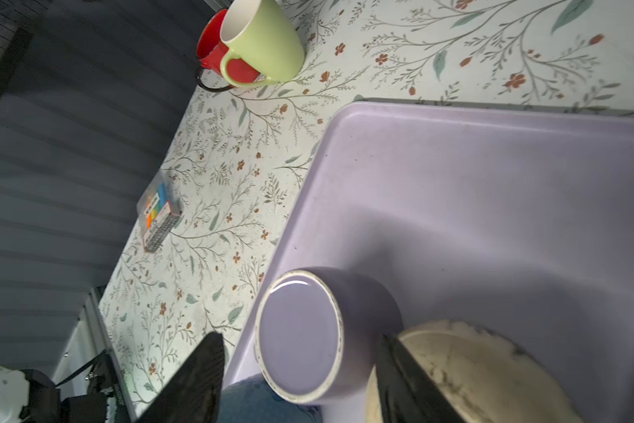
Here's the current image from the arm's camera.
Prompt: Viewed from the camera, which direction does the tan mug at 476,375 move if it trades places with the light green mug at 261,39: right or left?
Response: left

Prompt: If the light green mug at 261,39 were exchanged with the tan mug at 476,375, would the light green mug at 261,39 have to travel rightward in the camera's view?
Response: yes

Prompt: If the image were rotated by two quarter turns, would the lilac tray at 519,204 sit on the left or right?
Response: left

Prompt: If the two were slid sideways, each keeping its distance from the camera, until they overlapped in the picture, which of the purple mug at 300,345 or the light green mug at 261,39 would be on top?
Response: the purple mug

